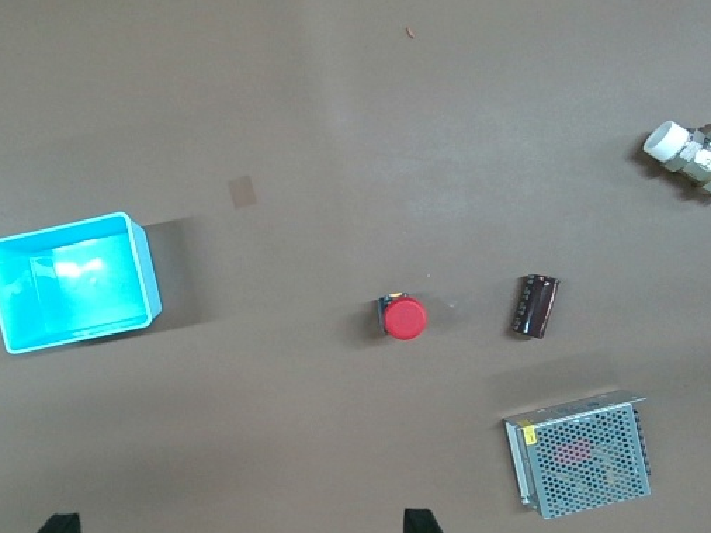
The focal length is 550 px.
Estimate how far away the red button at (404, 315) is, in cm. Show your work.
True span ≈ 4.4 cm
Edges: (378, 319), (427, 313)
Span in pixels = √((427 − 378)² + (319 − 313)²) = 49 px
Depth = focal length × true span / span in pixels = 550 × 4.4 / 49 = 49.4 cm
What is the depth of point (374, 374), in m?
0.574
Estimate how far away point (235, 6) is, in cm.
54.7
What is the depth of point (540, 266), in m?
0.559
